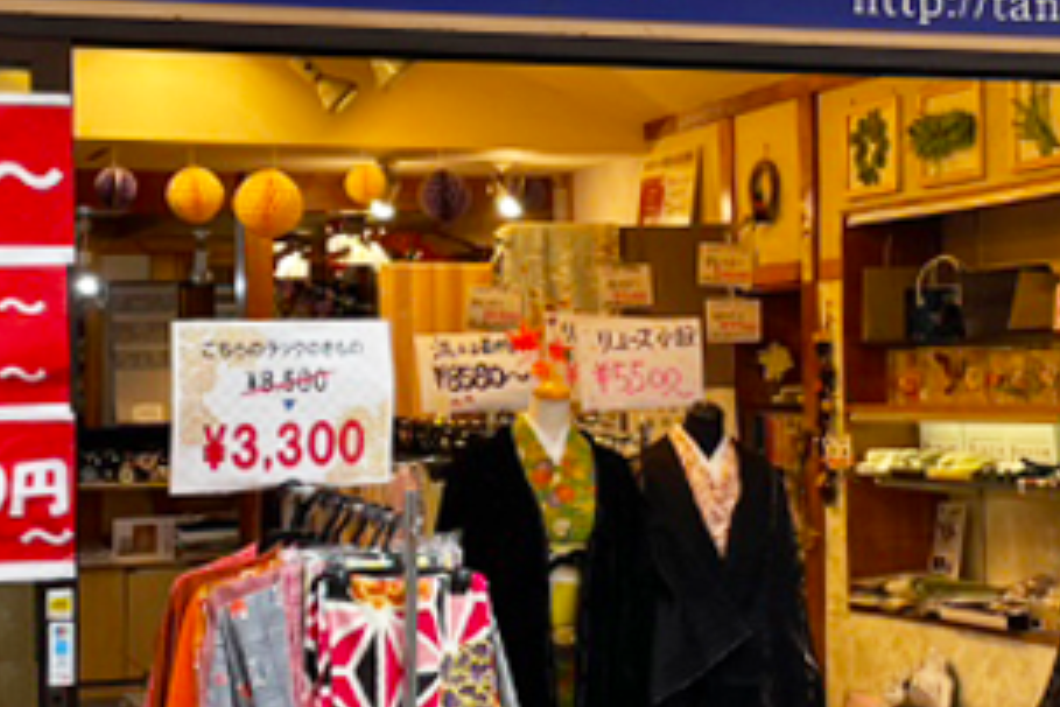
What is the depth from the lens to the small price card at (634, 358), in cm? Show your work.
Opposite edges: (570, 364), (703, 364)
True size across the line of sight ≈ 33.6 cm
Size in pixels = 703 - 570 = 133 px
Focal length ≈ 2160 px
Distance from the camera = focal length · true size / size in pixels = 2160 · 33.6 / 133 = 545.7 cm
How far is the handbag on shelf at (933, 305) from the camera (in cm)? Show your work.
Opposite edges: (936, 255), (942, 345)
True size across the line of sight ≈ 32.9 cm
Size in pixels = √((942 - 936)² + (345 - 255)²) = 90 px
Distance from the camera = focal length · true size / size in pixels = 2160 · 32.9 / 90 = 789.6 cm
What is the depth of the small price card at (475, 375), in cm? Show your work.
Opposite edges: (414, 356), (538, 356)
True size across the line of sight ≈ 30.8 cm
Size in pixels = 538 - 414 = 124 px
Distance from the camera = focal length · true size / size in pixels = 2160 · 30.8 / 124 = 536.5 cm
